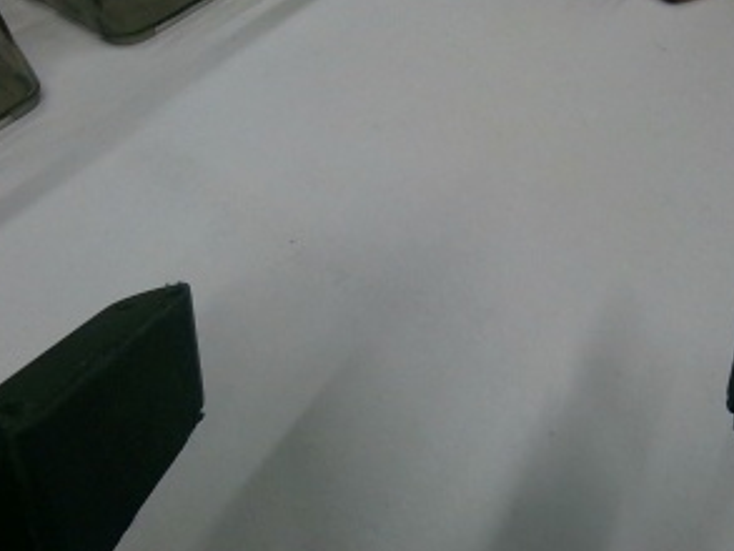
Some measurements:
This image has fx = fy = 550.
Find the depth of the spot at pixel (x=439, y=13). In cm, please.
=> Approx. 21.0 cm.
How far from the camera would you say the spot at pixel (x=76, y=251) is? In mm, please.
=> Approx. 148 mm.
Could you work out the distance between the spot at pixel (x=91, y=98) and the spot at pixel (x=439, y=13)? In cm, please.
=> Approx. 12.8 cm.
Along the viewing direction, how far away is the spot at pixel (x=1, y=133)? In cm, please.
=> Approx. 17.1 cm.
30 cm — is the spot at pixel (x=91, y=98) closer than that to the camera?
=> Yep.
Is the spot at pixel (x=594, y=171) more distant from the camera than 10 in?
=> Nope.
